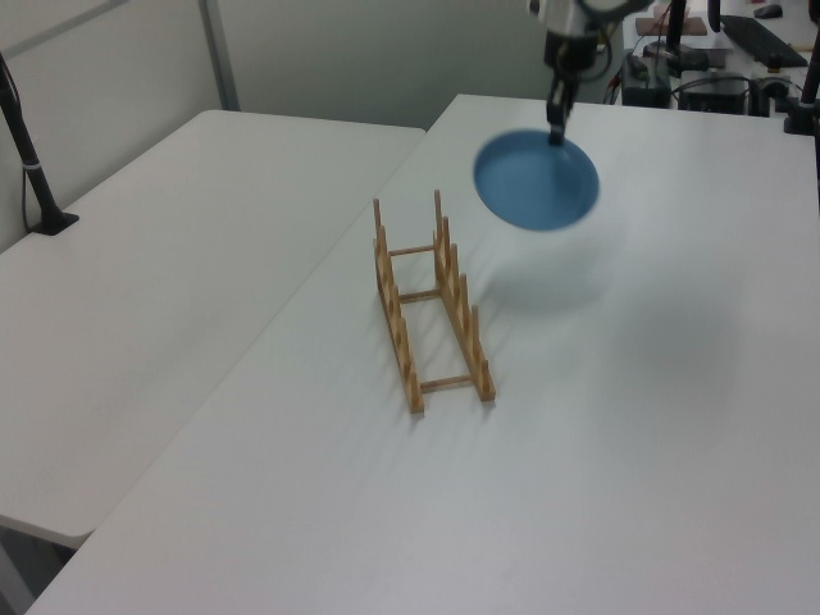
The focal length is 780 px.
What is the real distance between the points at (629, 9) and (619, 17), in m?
0.016
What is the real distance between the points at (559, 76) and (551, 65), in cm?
1.9
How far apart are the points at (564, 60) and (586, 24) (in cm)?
5.9
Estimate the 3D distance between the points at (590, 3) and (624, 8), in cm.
4.3
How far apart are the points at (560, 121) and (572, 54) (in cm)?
10.5
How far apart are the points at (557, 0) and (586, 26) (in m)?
0.053
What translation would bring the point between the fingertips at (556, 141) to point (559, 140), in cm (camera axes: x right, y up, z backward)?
0.0, -0.2, 2.0
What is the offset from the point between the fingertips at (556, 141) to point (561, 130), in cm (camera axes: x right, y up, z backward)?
0.4, 1.3, 2.4
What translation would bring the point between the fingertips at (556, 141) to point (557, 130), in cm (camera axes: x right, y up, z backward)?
-0.3, 1.2, 2.8
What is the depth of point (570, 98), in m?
1.180
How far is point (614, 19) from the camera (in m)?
0.978
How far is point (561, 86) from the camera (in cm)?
115.4
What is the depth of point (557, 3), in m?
1.086
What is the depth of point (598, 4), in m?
0.963
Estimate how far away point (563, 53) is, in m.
1.126
